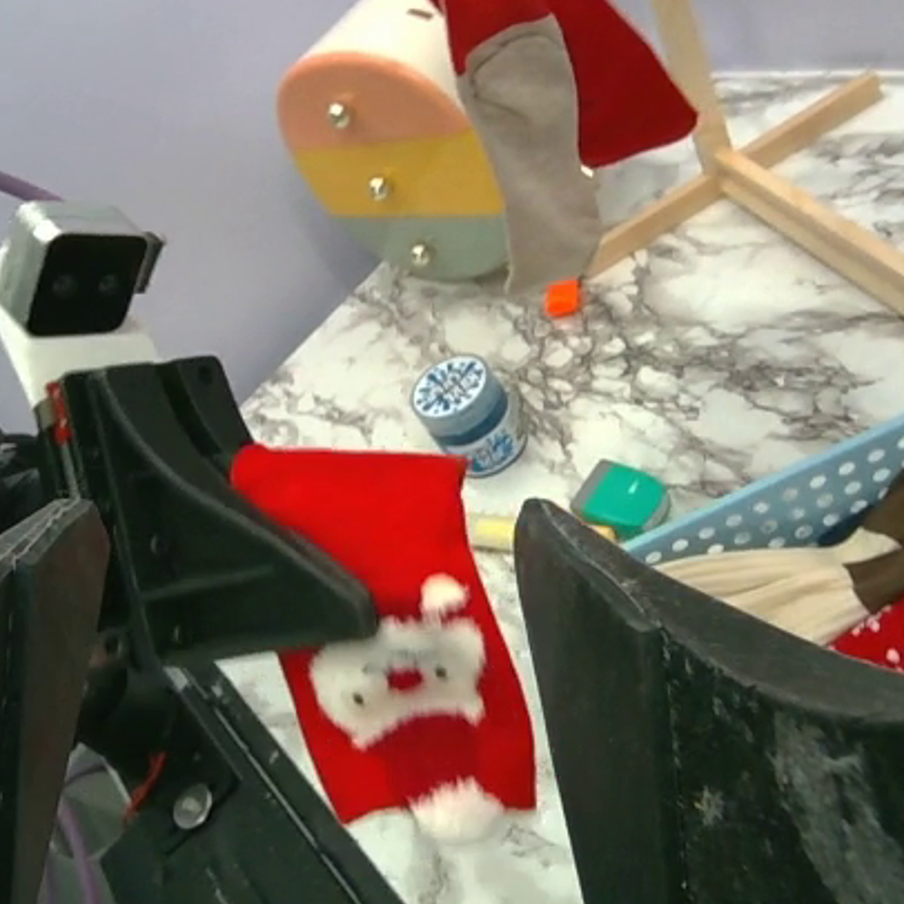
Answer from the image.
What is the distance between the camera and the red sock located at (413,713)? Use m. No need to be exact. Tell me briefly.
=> About 0.26 m.
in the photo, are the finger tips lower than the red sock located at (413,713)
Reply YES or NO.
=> NO.
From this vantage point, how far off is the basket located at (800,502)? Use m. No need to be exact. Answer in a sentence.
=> The camera is 0.44 m from the basket.
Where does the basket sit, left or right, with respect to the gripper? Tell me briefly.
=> Right, as far as I can tell.
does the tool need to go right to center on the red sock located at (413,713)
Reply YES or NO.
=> YES
